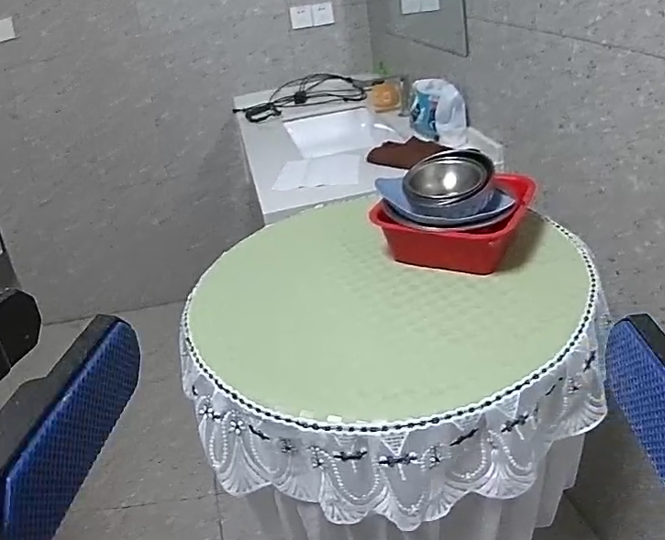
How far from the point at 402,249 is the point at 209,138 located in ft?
4.858

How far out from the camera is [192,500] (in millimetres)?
1425

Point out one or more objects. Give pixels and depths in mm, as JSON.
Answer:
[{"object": "steel bowl", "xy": [445, 181], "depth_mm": 769}, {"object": "red basin", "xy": [455, 238], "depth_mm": 703}, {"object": "blue plate", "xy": [494, 209], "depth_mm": 732}]

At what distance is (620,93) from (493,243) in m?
0.351

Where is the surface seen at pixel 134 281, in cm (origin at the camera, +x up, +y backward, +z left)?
(-7.2, -227.6, 83.0)

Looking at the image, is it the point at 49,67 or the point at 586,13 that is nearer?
the point at 586,13

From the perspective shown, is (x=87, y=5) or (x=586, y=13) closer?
(x=586, y=13)

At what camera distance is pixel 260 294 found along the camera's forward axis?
770mm

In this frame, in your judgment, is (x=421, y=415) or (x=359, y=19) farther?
(x=359, y=19)

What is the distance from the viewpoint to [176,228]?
7.216 ft

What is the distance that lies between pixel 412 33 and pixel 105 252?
148.3 centimetres

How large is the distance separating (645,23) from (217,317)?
28.43 inches

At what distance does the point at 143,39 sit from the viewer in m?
1.834

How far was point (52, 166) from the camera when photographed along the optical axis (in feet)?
6.521

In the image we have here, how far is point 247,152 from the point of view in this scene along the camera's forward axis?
155.2 centimetres

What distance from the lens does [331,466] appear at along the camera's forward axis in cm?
55.9

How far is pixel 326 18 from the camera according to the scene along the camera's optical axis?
6.291ft

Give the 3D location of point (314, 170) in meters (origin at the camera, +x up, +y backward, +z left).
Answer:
(0.242, -1.354, 0.045)
